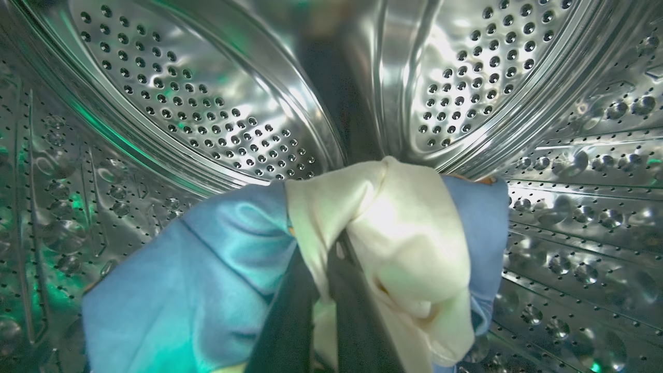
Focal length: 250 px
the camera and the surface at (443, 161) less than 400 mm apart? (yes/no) Yes.
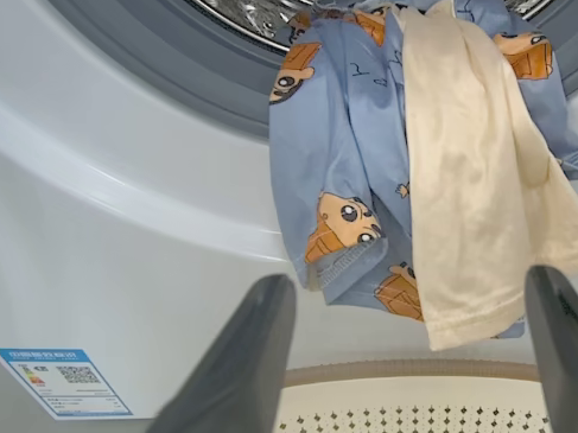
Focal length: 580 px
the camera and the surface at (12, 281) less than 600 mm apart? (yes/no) Yes.
